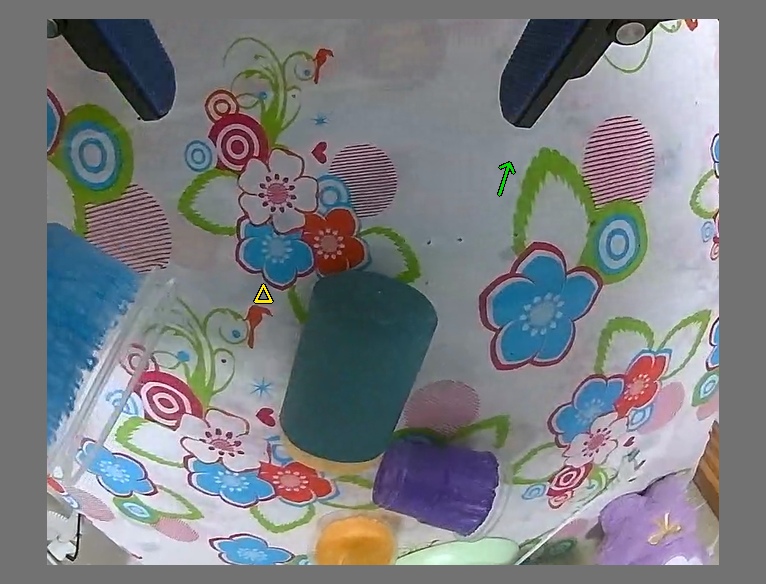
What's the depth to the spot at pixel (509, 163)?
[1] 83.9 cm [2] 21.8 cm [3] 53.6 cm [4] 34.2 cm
[2] 21.8 cm

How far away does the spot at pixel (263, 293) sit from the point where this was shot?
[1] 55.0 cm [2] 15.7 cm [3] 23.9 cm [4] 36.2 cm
[3] 23.9 cm

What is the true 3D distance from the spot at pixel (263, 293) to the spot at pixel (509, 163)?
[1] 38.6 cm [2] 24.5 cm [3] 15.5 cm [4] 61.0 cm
[3] 15.5 cm

